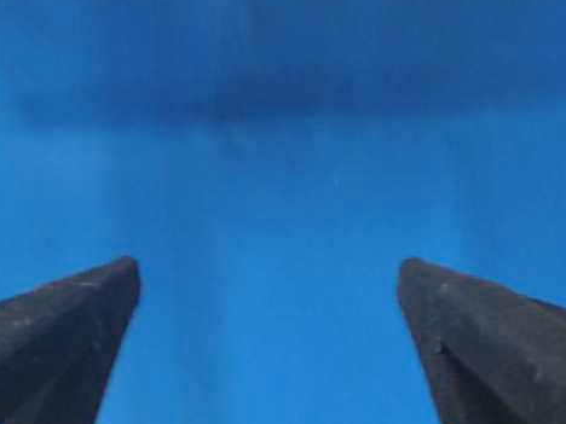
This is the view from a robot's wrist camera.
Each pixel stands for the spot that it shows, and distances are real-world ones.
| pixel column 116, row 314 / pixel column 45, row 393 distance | 0.022 m |
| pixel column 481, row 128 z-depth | 0.272 m |
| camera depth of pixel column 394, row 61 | 0.270 m |
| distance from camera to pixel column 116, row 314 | 0.141 m |
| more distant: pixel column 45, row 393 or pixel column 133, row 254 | Pixel column 133, row 254 |
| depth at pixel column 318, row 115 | 0.270 m |
